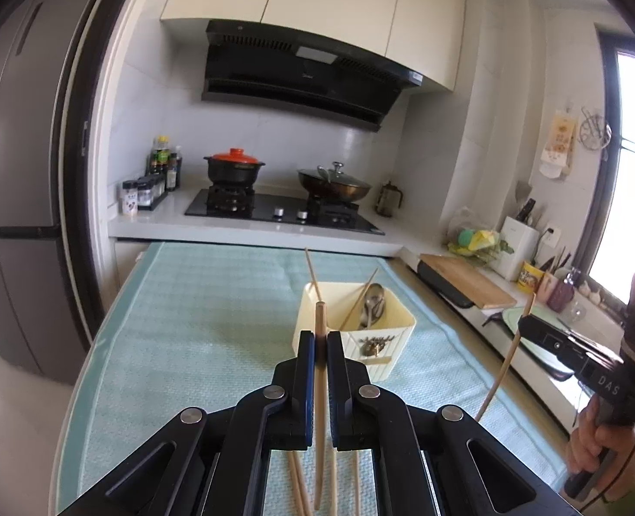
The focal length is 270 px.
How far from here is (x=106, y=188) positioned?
0.589 meters

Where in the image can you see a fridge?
(17,201)

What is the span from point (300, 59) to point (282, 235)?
0.765 meters

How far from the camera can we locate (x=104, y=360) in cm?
30.5

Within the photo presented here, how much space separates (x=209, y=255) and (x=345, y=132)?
984mm

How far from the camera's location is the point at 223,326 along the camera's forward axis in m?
0.470

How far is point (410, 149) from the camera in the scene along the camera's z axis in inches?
50.60

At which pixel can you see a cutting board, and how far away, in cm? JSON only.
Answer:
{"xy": [467, 278], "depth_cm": 74.8}

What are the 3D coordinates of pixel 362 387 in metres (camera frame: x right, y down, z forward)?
(0.014, 0.041, 0.077)

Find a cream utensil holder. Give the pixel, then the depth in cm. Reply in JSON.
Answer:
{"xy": [378, 337], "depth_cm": 35.8}

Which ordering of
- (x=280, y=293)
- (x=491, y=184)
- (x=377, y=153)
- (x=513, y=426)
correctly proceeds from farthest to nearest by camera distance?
1. (x=377, y=153)
2. (x=491, y=184)
3. (x=280, y=293)
4. (x=513, y=426)

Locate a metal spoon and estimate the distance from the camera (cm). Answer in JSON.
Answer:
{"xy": [374, 302], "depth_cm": 47.1}

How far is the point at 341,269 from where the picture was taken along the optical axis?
2.642ft

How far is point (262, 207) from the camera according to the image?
1033 millimetres

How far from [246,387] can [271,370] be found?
57mm

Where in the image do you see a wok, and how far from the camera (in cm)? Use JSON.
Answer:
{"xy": [335, 183], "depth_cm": 98.4}

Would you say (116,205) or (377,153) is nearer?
(116,205)

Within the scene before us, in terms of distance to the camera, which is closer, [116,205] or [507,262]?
[116,205]

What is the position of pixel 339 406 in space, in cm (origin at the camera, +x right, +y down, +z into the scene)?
(0.6, 4.4, 7.1)

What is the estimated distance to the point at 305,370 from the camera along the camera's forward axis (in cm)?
9.0

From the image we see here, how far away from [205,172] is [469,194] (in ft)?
4.103

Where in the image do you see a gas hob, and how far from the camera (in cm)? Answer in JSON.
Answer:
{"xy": [281, 209], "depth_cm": 93.7}

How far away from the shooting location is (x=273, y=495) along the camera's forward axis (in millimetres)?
213
